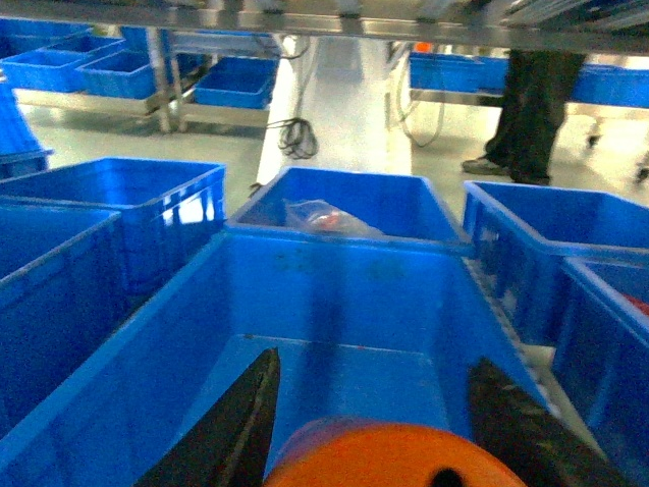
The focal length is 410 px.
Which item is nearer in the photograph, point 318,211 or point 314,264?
point 314,264

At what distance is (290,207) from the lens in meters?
0.862

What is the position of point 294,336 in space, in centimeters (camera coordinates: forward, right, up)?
(58.2, -4.3, -13.5)

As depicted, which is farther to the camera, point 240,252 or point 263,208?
point 263,208

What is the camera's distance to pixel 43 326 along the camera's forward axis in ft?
1.450

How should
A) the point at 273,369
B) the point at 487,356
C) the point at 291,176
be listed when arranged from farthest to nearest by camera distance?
the point at 291,176, the point at 487,356, the point at 273,369

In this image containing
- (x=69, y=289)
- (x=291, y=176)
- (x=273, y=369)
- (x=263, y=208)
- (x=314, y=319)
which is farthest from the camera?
(x=291, y=176)

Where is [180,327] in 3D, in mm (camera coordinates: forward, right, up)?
(414, -146, -86)

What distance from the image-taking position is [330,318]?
568mm

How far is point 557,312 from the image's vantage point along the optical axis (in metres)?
0.581

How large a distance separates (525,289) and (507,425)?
59.3 centimetres

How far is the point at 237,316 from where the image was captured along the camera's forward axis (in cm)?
57.7

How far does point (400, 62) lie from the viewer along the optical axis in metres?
1.162

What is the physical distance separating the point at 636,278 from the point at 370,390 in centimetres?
40.5

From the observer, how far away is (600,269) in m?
0.552

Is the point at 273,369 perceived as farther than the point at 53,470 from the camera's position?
No

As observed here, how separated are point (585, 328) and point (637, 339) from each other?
0.099 meters

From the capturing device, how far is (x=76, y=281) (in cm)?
49.6

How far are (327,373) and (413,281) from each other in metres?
0.167

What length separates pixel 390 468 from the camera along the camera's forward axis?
0.059 m

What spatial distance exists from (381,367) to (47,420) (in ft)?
1.302

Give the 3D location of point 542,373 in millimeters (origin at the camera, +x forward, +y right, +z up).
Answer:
(552, 302, -181)

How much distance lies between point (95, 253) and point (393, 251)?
390mm
